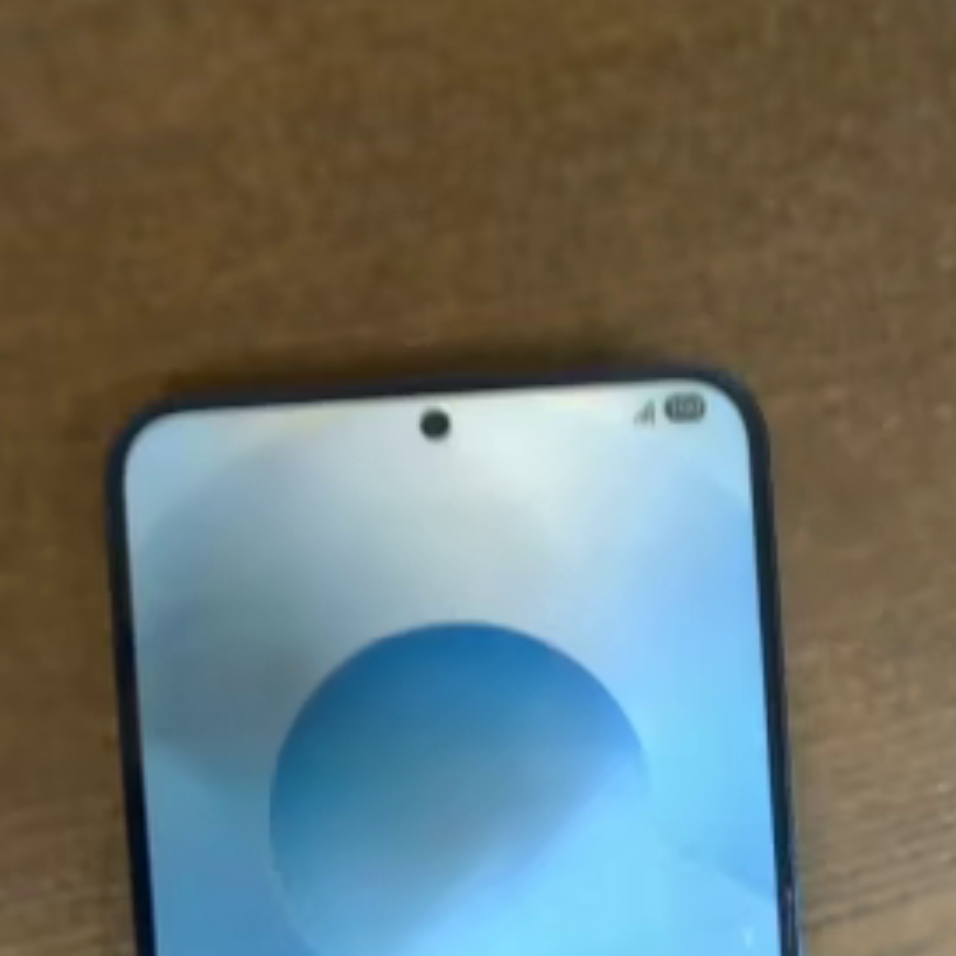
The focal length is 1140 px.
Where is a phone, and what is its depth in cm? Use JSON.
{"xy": [449, 772], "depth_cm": 12.7}
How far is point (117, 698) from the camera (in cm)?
12.7
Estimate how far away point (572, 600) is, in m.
0.13
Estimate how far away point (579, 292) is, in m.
0.14
